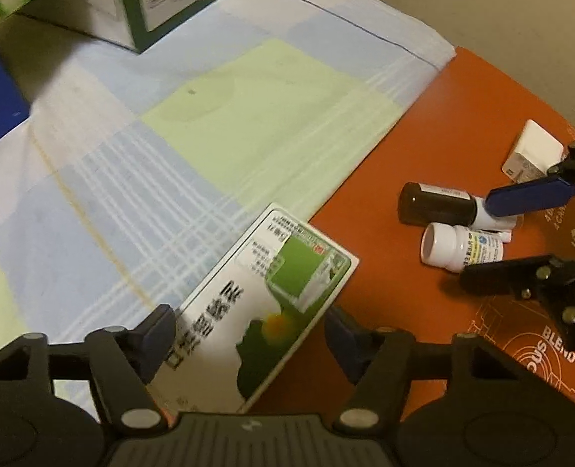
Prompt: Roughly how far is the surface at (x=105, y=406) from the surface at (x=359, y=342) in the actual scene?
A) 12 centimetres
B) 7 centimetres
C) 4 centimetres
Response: B)

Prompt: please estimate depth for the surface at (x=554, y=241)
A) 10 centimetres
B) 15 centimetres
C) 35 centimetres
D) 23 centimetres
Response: D)

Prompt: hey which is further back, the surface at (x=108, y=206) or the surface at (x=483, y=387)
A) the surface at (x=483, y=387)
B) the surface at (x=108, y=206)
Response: B)

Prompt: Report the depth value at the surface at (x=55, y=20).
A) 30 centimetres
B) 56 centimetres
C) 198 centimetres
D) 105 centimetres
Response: A)

